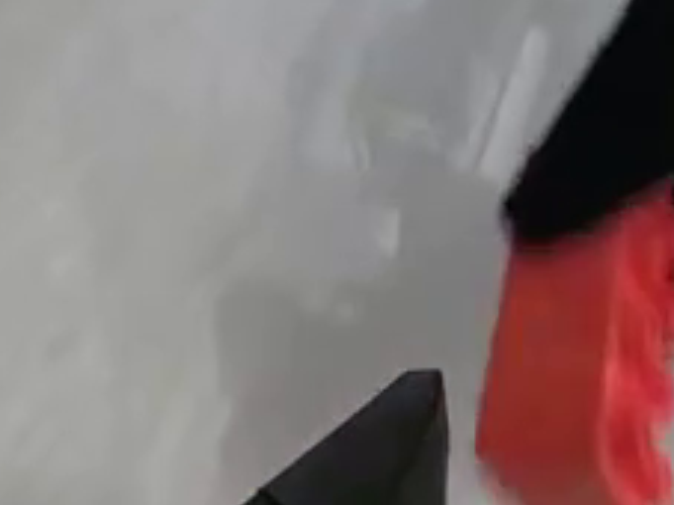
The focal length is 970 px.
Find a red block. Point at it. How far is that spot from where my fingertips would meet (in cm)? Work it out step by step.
Where the fingertips would meet: pixel (571, 427), depth ≈ 10.9 cm
Red block: pixel (589, 325), depth ≈ 15.2 cm
Forward = object depth - fingertip depth = 15.2 - 10.9 = 4.3 cm
Right of the fingertips ≈ 0.7 cm
Down from the fingertips ≈ -0.9 cm
Distance = √(forward² + right² + down²) = √(4.3² + 0.7² + (-0.9)²) = 4.4 cm
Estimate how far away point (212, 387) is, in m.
0.24
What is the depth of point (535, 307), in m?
0.16
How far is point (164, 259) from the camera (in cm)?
25.0
